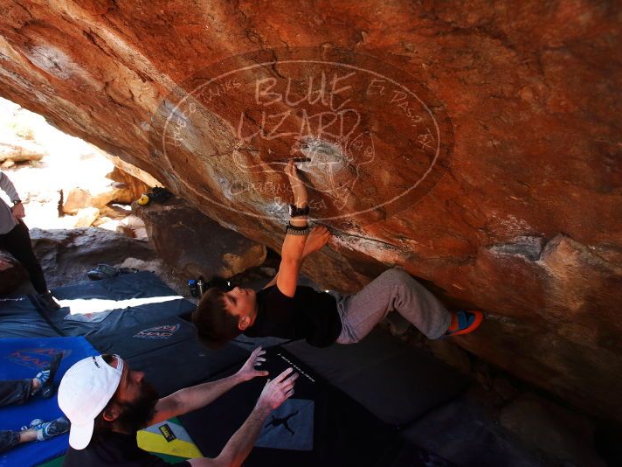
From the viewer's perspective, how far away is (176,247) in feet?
17.4

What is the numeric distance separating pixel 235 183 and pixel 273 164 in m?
0.63

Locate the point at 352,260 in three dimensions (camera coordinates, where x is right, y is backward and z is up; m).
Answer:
(0.31, -3.04, -0.20)

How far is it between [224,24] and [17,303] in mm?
4461

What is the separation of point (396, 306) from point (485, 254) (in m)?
0.68

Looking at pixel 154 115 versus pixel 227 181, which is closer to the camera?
pixel 154 115

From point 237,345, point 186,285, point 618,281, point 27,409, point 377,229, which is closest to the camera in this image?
point 618,281

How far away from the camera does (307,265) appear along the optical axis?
3.96 meters

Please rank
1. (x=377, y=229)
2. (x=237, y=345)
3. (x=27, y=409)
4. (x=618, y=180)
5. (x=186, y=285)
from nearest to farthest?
(x=618, y=180) < (x=377, y=229) < (x=27, y=409) < (x=237, y=345) < (x=186, y=285)

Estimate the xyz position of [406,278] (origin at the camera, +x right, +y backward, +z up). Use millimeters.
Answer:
(560, -2377, -263)

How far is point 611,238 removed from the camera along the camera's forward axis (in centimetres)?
146

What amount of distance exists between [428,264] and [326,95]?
120 cm

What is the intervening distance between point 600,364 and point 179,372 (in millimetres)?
2951

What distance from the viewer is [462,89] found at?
1290mm

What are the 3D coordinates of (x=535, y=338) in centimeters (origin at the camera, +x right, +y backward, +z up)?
(144, -262, -67)

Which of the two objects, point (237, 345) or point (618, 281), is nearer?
point (618, 281)

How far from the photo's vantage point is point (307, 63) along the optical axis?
1440mm

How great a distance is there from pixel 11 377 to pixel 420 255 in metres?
3.14

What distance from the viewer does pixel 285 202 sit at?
2702 mm

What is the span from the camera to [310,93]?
1.59 metres

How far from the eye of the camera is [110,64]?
2084mm

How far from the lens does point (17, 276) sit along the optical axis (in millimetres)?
4905

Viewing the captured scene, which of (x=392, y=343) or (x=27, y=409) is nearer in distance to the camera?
(x=27, y=409)
